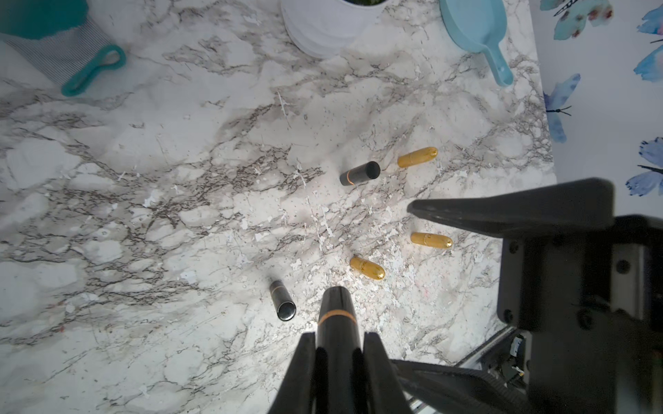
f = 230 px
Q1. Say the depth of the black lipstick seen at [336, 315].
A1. Depth: 10.4 centimetres.

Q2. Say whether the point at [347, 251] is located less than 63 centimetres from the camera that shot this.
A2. Yes

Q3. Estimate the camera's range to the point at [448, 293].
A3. Close to 41.7 centimetres.

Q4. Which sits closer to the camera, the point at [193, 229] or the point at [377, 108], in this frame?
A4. The nearer one is the point at [193, 229].

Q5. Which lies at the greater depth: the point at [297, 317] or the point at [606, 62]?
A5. Probably the point at [606, 62].

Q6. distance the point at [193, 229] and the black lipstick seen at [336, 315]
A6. It's about 23.7 centimetres.

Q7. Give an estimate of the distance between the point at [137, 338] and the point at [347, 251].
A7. Straight line: 26.2 centimetres.

